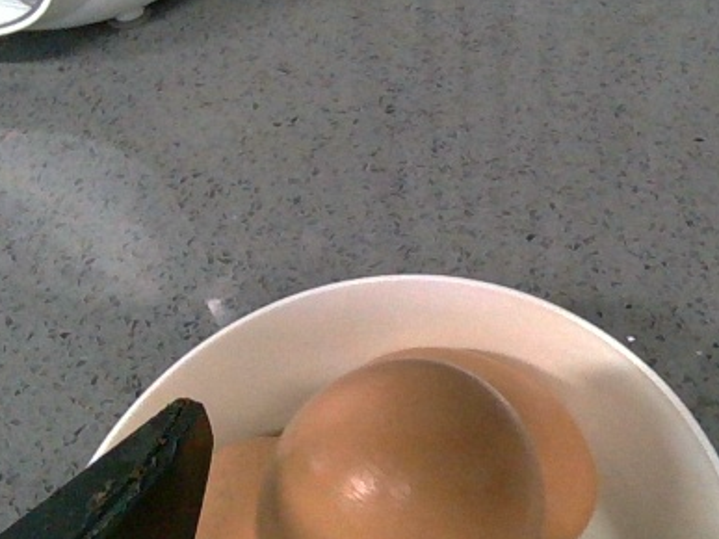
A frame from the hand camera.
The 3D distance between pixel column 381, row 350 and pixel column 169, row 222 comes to 4.6 inches.
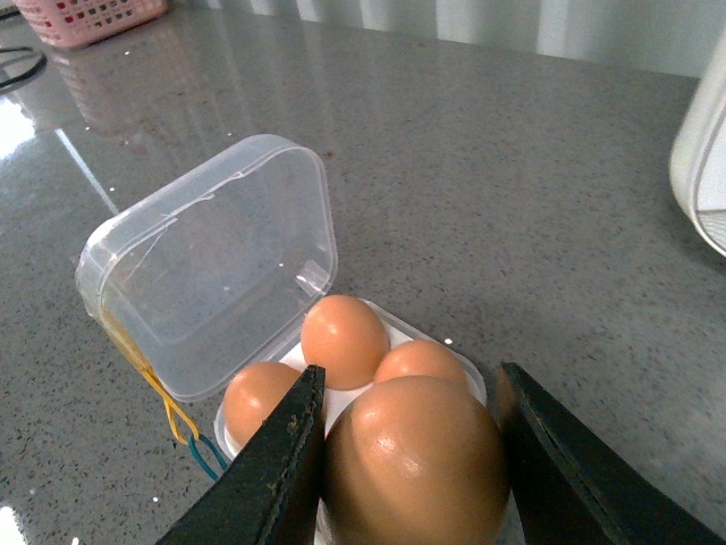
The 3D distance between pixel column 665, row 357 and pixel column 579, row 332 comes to 1.5 inches.
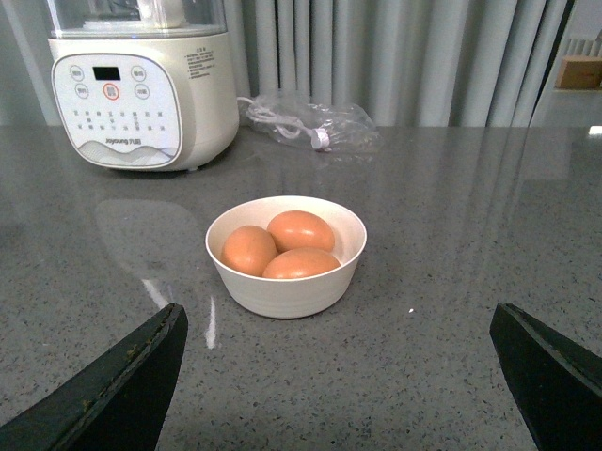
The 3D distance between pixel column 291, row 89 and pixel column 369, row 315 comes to 20.4 inches.
